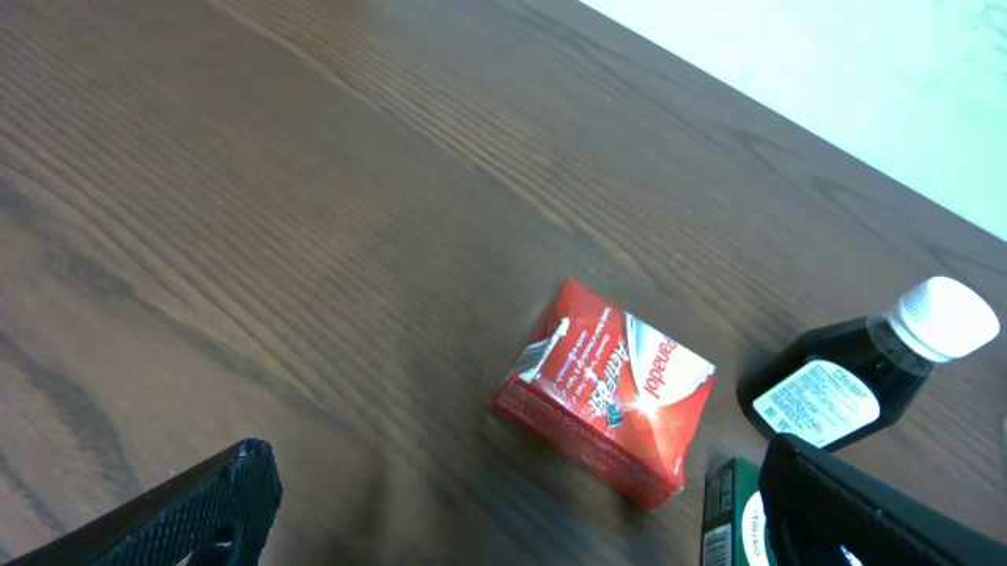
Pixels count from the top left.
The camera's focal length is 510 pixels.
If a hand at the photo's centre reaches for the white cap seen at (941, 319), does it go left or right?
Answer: Right.
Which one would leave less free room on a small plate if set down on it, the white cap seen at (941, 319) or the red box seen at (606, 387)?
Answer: The red box.
